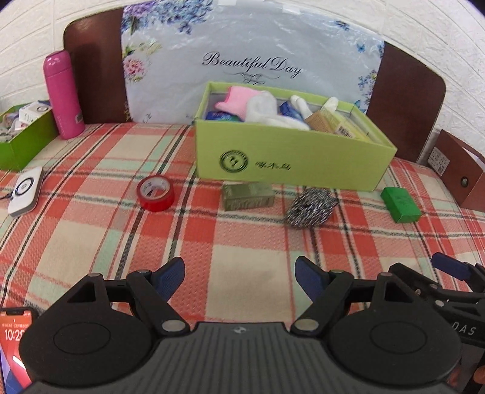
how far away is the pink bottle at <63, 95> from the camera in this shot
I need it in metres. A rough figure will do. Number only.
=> 0.30
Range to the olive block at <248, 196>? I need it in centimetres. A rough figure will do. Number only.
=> 26
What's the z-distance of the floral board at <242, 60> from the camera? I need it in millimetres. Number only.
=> 330
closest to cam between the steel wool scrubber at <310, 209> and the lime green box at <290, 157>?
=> steel wool scrubber
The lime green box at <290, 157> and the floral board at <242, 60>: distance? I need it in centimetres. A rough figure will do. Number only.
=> 21
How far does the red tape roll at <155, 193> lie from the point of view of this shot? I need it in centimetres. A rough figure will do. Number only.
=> 26
